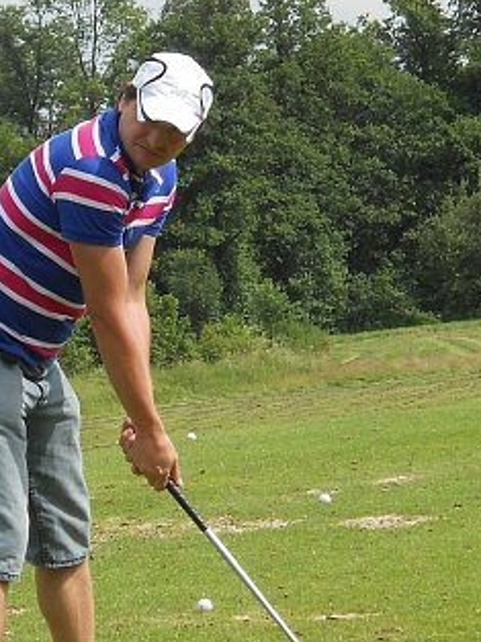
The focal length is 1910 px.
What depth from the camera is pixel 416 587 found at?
433 inches

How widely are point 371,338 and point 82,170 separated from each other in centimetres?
4694

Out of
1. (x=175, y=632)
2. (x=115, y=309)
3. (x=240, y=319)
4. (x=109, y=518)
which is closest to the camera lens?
(x=115, y=309)

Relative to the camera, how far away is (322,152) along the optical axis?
7715cm

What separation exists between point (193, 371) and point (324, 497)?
69.2 feet

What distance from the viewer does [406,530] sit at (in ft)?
44.2

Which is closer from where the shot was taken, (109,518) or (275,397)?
(109,518)

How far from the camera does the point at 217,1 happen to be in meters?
74.3

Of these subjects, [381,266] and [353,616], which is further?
[381,266]

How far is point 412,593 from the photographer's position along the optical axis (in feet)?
35.4

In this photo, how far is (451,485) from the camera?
15.8 meters

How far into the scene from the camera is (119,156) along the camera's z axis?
21.1 feet

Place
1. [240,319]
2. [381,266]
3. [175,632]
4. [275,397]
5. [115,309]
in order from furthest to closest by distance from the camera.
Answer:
[381,266] → [240,319] → [275,397] → [175,632] → [115,309]

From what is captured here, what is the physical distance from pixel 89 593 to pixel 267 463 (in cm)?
1162

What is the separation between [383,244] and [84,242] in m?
70.4

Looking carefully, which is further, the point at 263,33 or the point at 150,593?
the point at 263,33

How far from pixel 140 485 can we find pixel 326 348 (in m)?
30.7

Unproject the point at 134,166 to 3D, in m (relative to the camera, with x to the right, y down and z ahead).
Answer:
(-0.36, -0.52, 6.47)

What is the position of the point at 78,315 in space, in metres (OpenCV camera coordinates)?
(-0.58, -0.02, 6.81)

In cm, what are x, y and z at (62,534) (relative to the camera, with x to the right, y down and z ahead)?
(-67, 80, 714)

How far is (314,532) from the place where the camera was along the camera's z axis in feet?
45.0

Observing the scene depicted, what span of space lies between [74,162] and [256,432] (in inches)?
695

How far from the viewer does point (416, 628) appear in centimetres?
968
